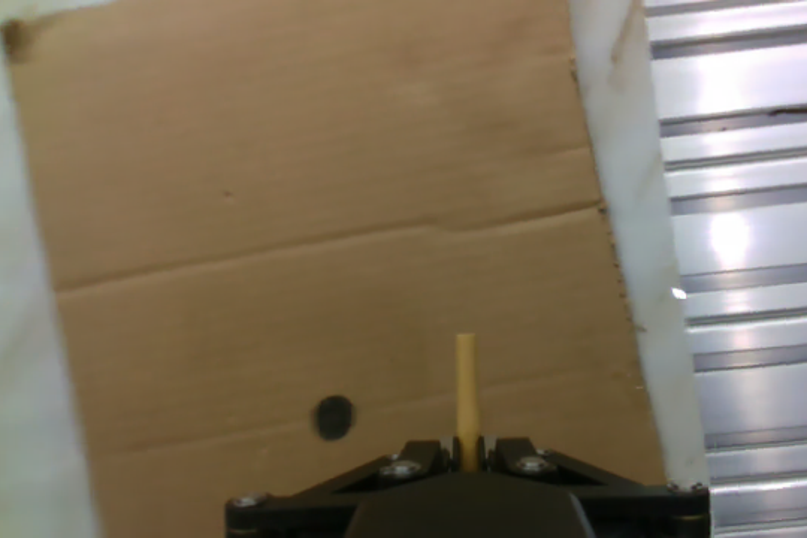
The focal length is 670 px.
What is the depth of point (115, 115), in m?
0.35
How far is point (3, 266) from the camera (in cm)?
35.7
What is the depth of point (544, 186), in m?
0.34
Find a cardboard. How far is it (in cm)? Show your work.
Position in the image: (317, 196)
Edge pixels: (55, 281), (602, 216)
Apparent size = √((602 − 55)² + (281 − 216)²) = 551 px
True size ≈ 28.4 cm
Distance = focal length × true size / apparent size = 670 × 28.4 / 551 = 34.5 cm
